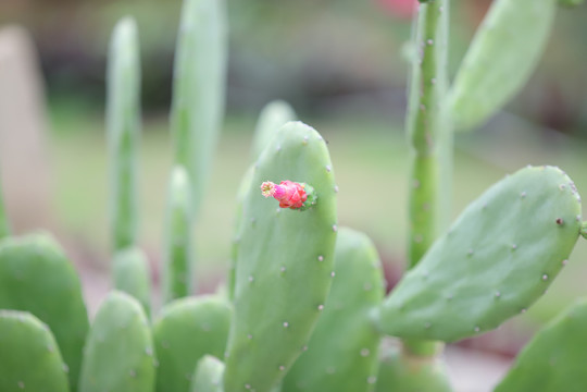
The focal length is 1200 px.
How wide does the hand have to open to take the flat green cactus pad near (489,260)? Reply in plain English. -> Edge to edge, the flat green cactus pad near (489,260) spans 8.4 cm.
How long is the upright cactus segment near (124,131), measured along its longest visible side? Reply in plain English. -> A ruler laid along the upright cactus segment near (124,131) would read about 23.3 cm.
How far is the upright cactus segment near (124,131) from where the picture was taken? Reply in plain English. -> The upright cactus segment near (124,131) has a depth from the camera of 120.1 cm.
